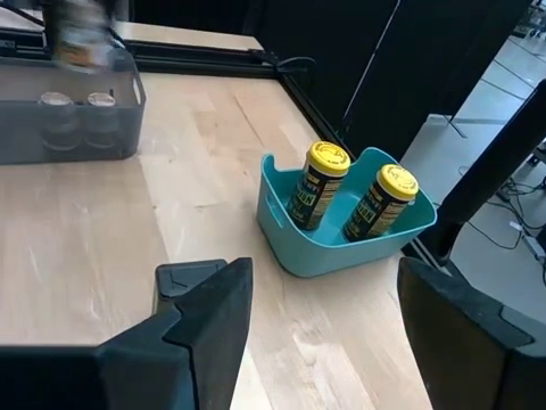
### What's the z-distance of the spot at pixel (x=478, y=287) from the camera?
1732 millimetres

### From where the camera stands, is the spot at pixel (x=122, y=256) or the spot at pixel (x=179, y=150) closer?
The spot at pixel (x=122, y=256)

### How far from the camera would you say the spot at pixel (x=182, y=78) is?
649 millimetres

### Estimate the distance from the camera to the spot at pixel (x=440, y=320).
77 millimetres

